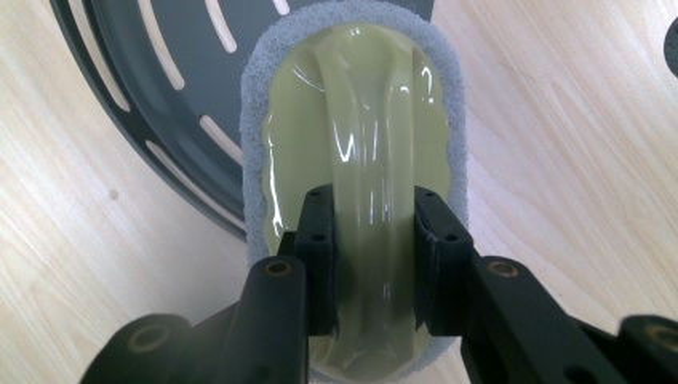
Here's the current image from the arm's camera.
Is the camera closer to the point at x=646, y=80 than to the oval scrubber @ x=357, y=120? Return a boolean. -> False
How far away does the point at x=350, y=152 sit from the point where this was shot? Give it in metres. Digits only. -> 0.088
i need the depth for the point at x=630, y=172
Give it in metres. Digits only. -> 0.227
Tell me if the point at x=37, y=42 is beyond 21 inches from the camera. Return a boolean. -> False
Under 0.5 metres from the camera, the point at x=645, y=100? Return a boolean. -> True
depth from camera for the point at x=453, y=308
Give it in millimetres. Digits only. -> 79
